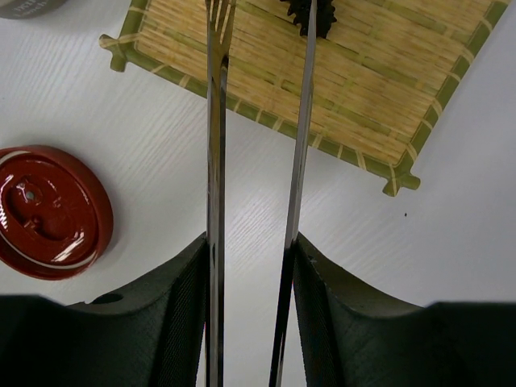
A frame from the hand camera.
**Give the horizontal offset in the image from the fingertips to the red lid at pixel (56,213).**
16.8 centimetres left

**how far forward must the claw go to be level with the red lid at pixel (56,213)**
approx. 8.1 centimetres

